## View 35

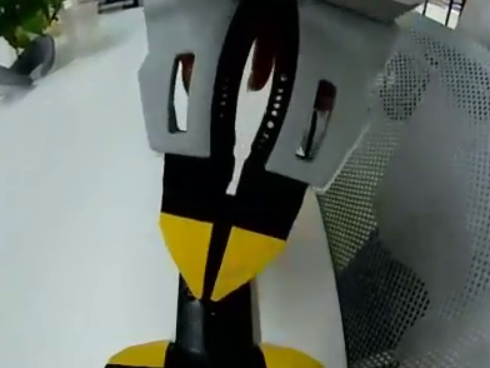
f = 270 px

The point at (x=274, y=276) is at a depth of 0.150 m.
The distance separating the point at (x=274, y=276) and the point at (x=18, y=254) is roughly 0.188 m.
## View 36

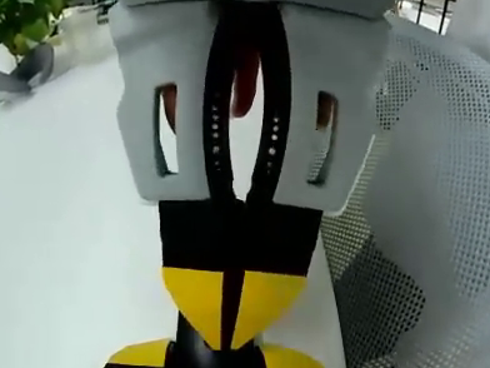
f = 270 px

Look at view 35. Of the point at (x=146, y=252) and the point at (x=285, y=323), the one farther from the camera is the point at (x=146, y=252).
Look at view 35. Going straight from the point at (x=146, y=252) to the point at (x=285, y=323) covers 0.095 m.
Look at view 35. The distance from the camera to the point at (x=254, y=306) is 0.129 m.
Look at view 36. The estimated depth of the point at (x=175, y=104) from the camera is 0.077 m.
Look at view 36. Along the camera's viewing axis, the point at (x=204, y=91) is 0.072 m out.
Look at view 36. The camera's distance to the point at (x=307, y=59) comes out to 0.070 m.
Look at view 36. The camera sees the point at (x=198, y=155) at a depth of 0.078 m.
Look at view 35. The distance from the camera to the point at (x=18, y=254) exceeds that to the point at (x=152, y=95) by 0.056 m.
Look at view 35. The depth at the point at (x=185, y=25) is 0.071 m.
